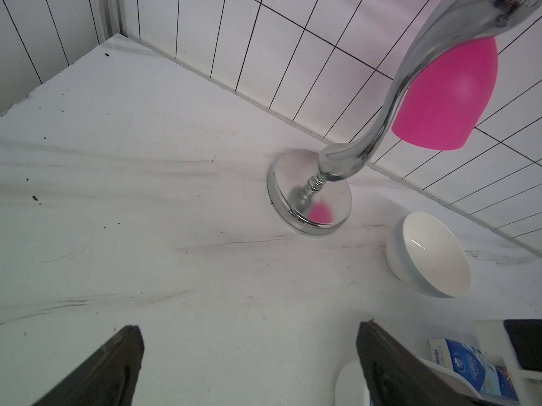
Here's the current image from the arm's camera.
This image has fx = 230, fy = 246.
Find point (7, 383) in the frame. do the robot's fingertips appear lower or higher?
Higher

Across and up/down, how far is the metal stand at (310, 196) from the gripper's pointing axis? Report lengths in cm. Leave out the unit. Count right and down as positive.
+10.9, +6.3

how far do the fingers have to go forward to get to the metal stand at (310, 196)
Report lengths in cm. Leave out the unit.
25.7

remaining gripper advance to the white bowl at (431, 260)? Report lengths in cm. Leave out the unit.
22.8

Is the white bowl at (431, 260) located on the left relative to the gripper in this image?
No

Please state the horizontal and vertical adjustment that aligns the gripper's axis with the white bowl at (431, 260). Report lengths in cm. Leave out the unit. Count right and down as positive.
+31.1, +15.6

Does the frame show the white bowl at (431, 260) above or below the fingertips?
Above

